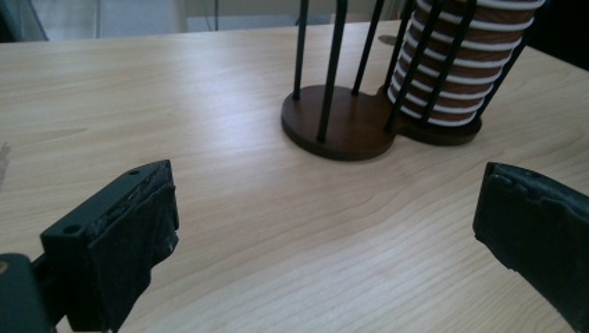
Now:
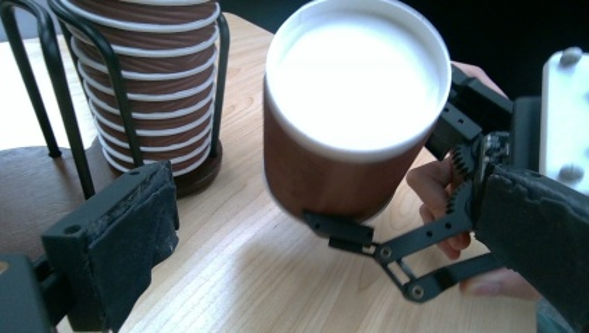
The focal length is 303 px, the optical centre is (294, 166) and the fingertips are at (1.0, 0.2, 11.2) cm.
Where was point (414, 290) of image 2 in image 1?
out of view
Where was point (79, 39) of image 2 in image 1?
[420, 5]
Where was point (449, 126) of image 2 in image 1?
out of view
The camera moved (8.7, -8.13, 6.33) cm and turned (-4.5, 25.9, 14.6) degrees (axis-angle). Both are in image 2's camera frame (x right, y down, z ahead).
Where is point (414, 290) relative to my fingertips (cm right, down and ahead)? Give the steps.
In image 1: out of view, so can't triangulate
Depth ≈ 14.9 cm
Right of the camera = (x - centre x) * depth / focal length = (414 - 294) * 14.9 / 303 = 5.9 cm
Down from the camera = (y - centre y) * depth / focal length = (290 - 166) * 14.9 / 303 = 6.1 cm
From the fingertips = (right, down, depth) - fingertips = (5.9, 6.1, 14.9) - (1.0, 0.2, 11.2) = (4.9, 5.9, 3.7) cm
Would the fingertips close on that exact spot? no
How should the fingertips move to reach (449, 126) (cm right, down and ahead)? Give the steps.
In image 1: out of view, so can't triangulate
Depth ≈ 16.9 cm
Right of the camera = (x - centre x) * depth / focal length = (449 - 294) * 16.9 / 303 = 8.6 cm
Down from the camera = (y - centre y) * depth / focal length = (126 - 166) * 16.9 / 303 = -2.2 cm
From the fingertips = (right, down, depth) - fingertips = (8.6, -2.2, 16.9) - (1.0, 0.2, 11.2) = (7.6, -2.4, 5.7) cm
Would the fingertips close on that exact spot? no
